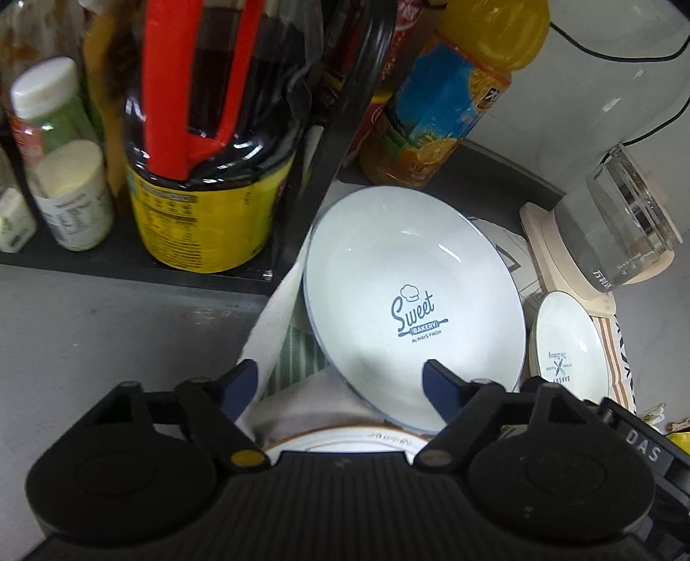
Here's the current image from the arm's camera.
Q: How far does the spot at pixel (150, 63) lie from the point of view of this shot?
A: 7.0 centimeters
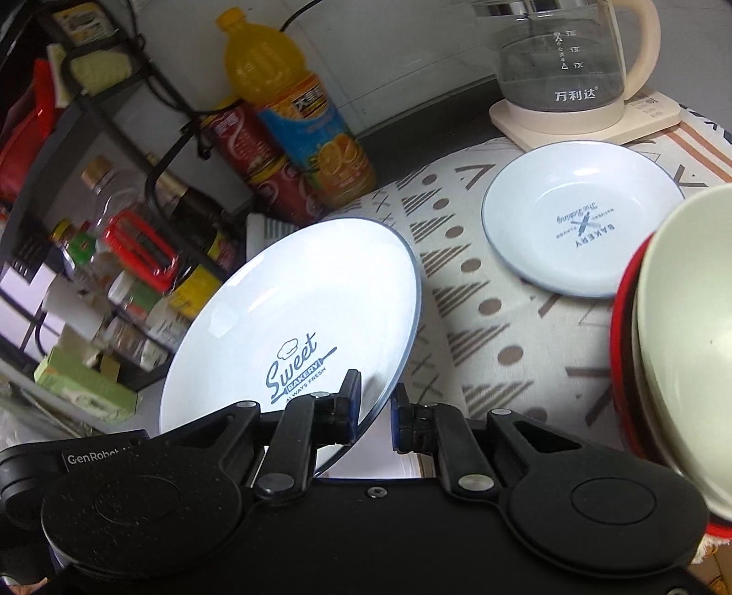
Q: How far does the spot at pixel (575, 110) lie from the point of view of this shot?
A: 23.7 centimeters
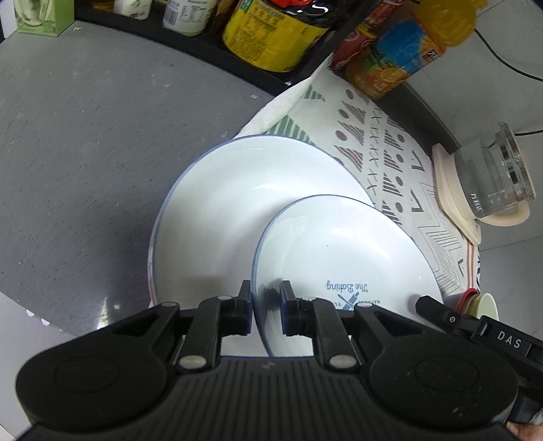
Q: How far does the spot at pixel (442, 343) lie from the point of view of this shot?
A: 5.9 centimeters
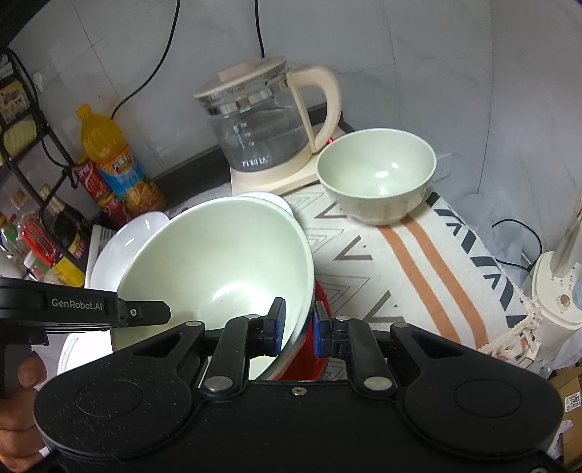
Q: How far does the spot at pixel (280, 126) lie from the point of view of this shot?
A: 34.9 centimeters
